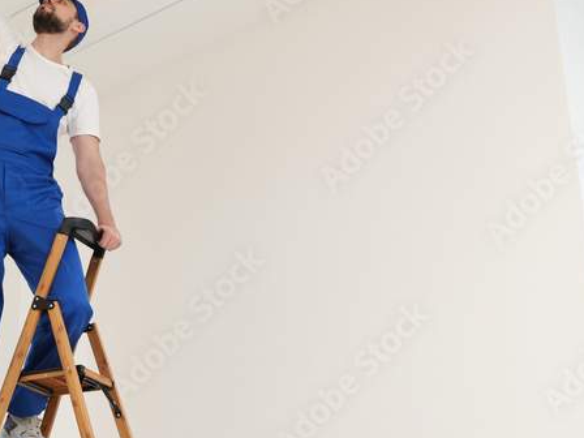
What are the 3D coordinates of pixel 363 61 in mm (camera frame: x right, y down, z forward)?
(308, -682, 4631)

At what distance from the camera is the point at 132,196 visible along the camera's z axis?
5335 millimetres

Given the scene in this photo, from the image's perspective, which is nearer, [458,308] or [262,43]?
[458,308]

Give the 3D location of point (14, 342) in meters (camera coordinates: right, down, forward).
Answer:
(-1.33, 0.59, 5.15)

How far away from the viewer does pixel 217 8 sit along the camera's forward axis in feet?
16.2

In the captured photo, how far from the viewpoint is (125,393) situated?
5.08m

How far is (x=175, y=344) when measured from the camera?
496 cm

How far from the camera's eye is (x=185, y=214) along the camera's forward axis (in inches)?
201

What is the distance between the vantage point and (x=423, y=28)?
448cm

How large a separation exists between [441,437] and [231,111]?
187 cm

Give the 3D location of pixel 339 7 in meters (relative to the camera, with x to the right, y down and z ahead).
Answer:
(0.21, -0.95, 4.80)

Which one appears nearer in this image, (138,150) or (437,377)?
(437,377)

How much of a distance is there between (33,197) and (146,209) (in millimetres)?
2242

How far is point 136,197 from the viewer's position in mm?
5317

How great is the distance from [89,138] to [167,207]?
1.93 meters

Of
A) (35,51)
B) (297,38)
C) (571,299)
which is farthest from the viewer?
(297,38)

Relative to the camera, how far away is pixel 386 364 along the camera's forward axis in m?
4.22

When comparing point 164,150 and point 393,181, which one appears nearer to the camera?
point 393,181

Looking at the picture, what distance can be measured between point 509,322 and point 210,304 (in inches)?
58.2

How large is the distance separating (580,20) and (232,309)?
192 centimetres

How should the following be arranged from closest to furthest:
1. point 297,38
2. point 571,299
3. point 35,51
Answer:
point 35,51 < point 571,299 < point 297,38

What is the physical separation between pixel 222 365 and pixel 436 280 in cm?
111

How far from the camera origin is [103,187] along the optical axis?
3248 millimetres
